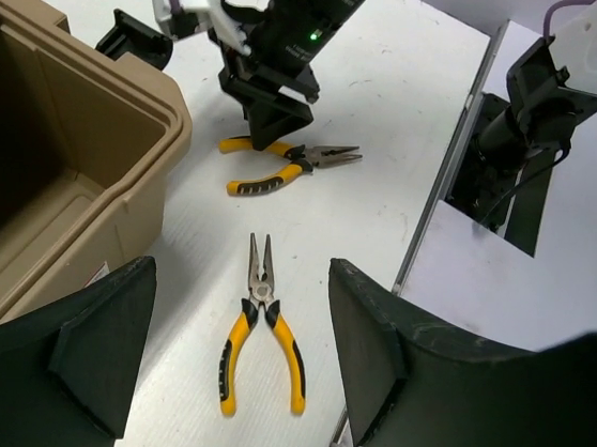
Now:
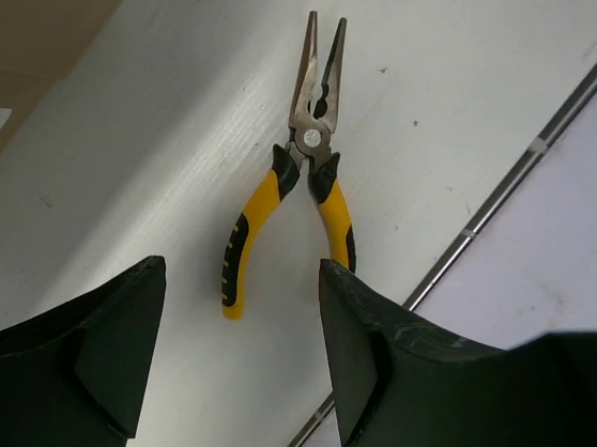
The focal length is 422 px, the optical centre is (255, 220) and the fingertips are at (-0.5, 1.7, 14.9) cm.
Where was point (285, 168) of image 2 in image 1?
[249, 309]
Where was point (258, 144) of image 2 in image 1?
[232, 301]
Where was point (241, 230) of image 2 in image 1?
[228, 348]
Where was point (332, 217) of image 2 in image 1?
[282, 337]
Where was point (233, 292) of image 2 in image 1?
[227, 389]
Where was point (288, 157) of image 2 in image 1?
[250, 303]
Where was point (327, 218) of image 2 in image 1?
[279, 337]
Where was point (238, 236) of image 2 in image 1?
[226, 352]
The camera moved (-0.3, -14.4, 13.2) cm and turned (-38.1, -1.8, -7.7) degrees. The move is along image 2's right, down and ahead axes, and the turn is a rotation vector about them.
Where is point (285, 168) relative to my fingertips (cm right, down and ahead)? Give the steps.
Same point in image 1: (249, 309)
Lens distortion: small
Without the rotation = (249, 309) rotated by (38.1, 1.8, 7.7) degrees = (271, 13)
Parallax in y = 13 − 168 = -155 px
Pixels from centre = 13 − 220 = -207 px
Depth = (focal length × move down − pixels from centre × move ahead) ÷ parallax = (422 × (-14.4) − (-207) × 13.2) ÷ (-155) = (-6076.8 − (-2732.4)) ÷ (-155) = -3344.4 ÷ (-155) = 21.6 cm
Right of the camera = (x − centre x) × depth ÷ focal length = (285 − 255) × 21.6 ÷ 422 = 1.5 cm
Down from the camera = (y − centre y) × depth ÷ focal length = (168 − 220) × 21.6 ÷ 422 = -2.7 cm
From the fingertips = (right, down, depth) − fingertips = (1.5, -2.7, 21.6) − (-0.5, 1.7, 14.9) = (2.0, -4.4, 6.7) cm
If I closed now, would that point be between the fingertips? no
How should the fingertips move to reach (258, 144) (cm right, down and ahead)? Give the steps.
Same point in image 1: (232, 301)
Lens distortion: small
Without the rotation = (232, 301) rotated by (38.1, 1.8, 7.7) degrees = (253, 0)
Parallax in y = 0 − 144 = -144 px
Pixels from centre = 0 − 220 = -220 px
Depth = (focal length × move down − pixels from centre × move ahead) ÷ parallax = (422 × (-14.4) − (-220) × 13.2) ÷ (-144) = (-6076.8 − (-2904)) ÷ (-144) = -3172.8 ÷ (-144) = 22.0 cm
Right of the camera = (x − centre x) × depth ÷ focal length = (258 − 255) × 22.0 ÷ 422 = 0.2 cm
Down from the camera = (y − centre y) × depth ÷ focal length = (144 − 220) × 22.0 ÷ 422 = -4.0 cm
From the fingertips = (right, down, depth) − fingertips = (0.2, -4.0, 22.0) − (-0.5, 1.7, 14.9) = (0.7, -5.7, 7.1) cm
If I closed now, would that point be between the fingertips? no
